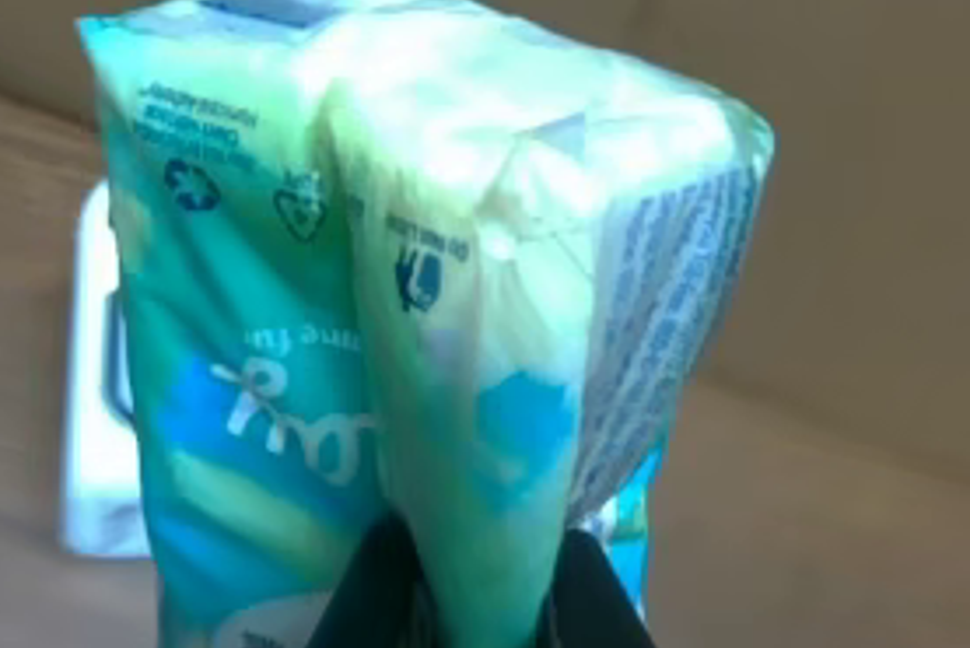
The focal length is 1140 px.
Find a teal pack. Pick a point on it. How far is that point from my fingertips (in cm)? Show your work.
Where the fingertips would meet: at (516, 587), depth ≈ 9.5 cm
Teal pack: at (432, 197), depth ≈ 7.5 cm
Forward = object depth - fingertip depth = 7.5 - 9.5 = -2.0 cm
Right of the fingertips ≈ -0.6 cm
Down from the fingertips ≈ -3.3 cm
Total distance = √(forward² + right² + down²) = √((-2.0)² + (-0.6)² + (-3.3)²) = 3.9 cm
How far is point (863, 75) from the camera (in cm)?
36.7
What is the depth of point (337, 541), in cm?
9.8
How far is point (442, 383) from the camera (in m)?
0.077
